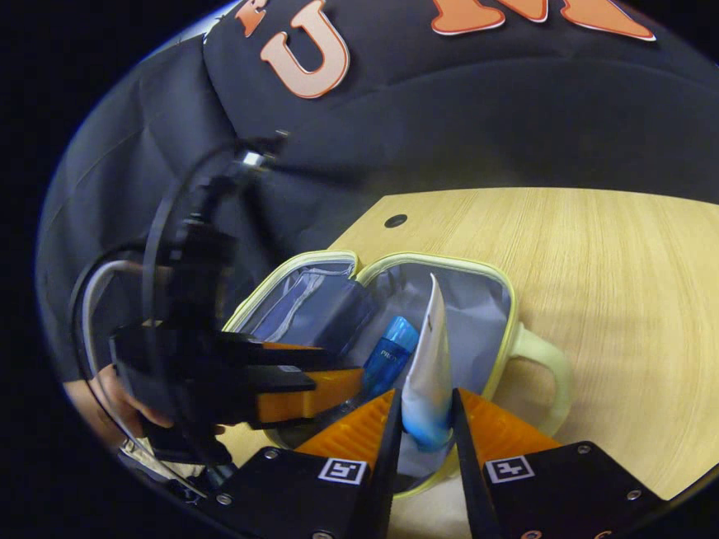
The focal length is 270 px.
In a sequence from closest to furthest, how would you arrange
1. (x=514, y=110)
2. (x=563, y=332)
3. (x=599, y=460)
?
(x=599, y=460) < (x=563, y=332) < (x=514, y=110)

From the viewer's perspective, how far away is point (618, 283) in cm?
21.4

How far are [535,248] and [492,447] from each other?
1.127 feet

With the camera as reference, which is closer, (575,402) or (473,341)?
(575,402)

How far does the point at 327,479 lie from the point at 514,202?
52.0 centimetres

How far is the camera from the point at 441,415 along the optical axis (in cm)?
11.1

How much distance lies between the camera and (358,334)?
1.107ft

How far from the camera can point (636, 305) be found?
182 mm

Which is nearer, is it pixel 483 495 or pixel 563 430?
pixel 483 495

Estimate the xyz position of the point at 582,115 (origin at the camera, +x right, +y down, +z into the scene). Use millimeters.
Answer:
(338, -315, 266)

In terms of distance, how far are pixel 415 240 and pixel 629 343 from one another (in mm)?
386

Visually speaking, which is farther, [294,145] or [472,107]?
[294,145]

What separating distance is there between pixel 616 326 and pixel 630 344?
3.0 centimetres

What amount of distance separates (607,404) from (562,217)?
333 millimetres

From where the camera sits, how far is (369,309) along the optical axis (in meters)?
0.35

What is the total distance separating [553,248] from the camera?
0.31 metres

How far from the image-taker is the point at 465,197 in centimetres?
51.7

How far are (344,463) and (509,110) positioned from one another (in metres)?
0.55

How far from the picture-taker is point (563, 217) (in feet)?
1.12

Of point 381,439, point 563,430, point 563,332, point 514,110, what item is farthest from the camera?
point 514,110

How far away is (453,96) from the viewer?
383 mm

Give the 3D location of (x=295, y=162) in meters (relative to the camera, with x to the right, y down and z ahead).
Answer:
(-0.184, -0.324, 0.669)

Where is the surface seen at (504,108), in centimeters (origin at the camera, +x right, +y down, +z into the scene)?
(22.5, -33.3, 34.8)
